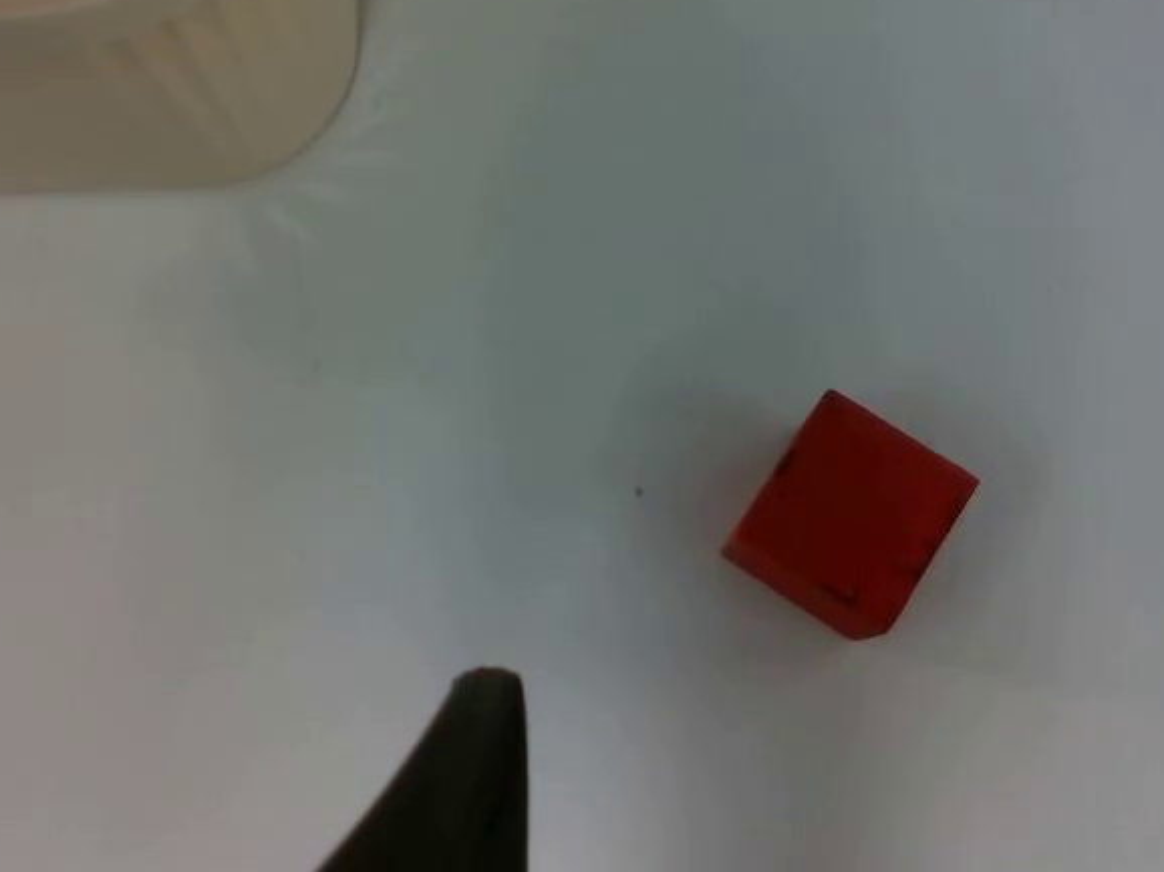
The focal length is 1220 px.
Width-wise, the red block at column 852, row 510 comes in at 1.9 in.
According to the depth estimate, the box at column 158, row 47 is 12.5 in from the camera.
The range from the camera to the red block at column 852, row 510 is 13.3 in.
